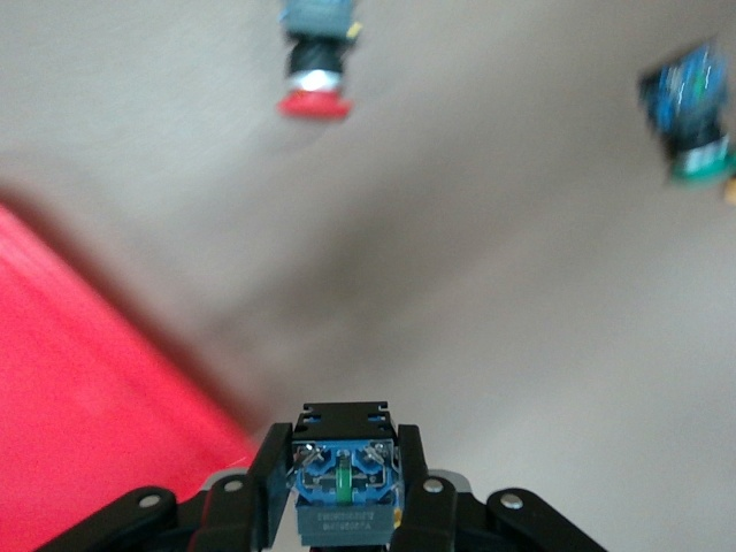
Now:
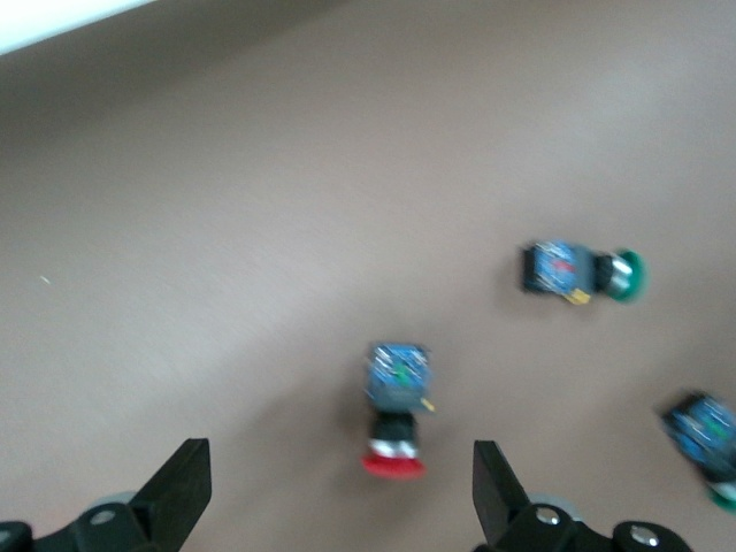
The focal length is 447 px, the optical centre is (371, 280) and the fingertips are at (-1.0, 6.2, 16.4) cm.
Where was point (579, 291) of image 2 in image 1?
out of view
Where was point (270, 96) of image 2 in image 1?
out of view
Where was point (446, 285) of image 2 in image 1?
out of view
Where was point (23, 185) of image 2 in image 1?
out of view
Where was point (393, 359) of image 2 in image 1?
out of view
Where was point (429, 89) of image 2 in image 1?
out of view
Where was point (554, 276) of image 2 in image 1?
out of view
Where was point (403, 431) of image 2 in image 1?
[322, 60]
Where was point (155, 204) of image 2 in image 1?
out of view
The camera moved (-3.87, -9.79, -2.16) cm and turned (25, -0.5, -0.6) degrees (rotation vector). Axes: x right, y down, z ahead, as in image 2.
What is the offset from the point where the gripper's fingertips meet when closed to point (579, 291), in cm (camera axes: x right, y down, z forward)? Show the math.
Same point in image 1: out of view, so can't triangulate
Depth: about 31.1 cm
Right of the camera = (x - centre x) * depth / focal length = (579 - 371) * 31.1 / 447 = 14.5 cm
Down from the camera = (y - centre y) * depth / focal length = (291 - 280) * 31.1 / 447 = 0.8 cm
From the fingertips = (right, down, depth) - fingertips = (14.5, 0.8, 31.1) - (-1.0, 6.2, 16.4) = (15.5, -5.4, 14.7) cm
Between the fingers? no
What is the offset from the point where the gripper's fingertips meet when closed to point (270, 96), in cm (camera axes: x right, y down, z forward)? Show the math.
Same point in image 1: out of view, so can't triangulate
Depth: about 30.5 cm
Right of the camera = (x - centre x) * depth / focal length = (270 - 371) * 30.5 / 447 = -6.9 cm
Down from the camera = (y - centre y) * depth / focal length = (96 - 280) * 30.5 / 447 = -12.6 cm
From the fingertips = (right, down, depth) - fingertips = (-6.9, -12.6, 30.5) - (-1.0, 6.2, 16.4) = (-5.9, -18.8, 14.1) cm
Between the fingers? no
